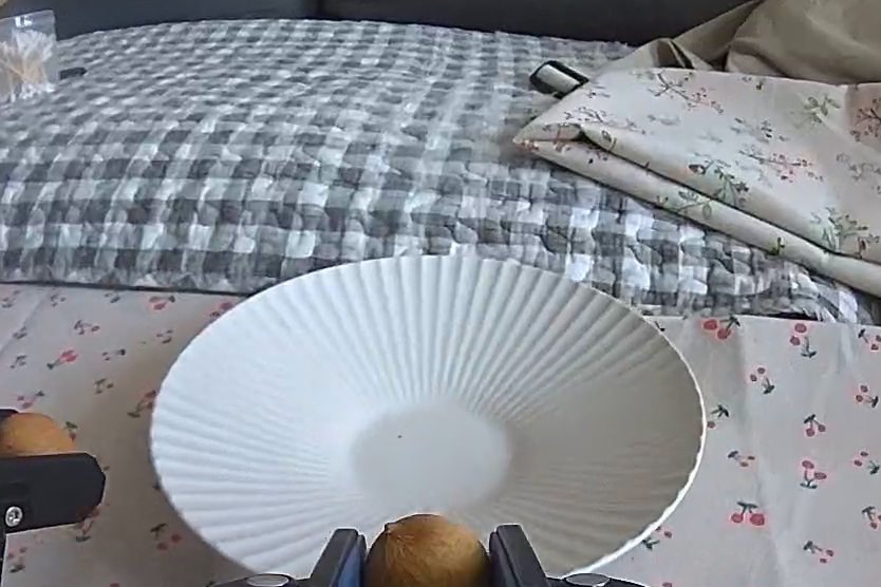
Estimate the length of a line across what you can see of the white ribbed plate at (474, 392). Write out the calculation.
Physical size: about 21.3 cm
Opposite edges: (153, 415), (703, 415)
Size in the image = 703 - 153 = 550 px
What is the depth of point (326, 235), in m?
0.44
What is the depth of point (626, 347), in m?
0.34
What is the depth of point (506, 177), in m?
0.45
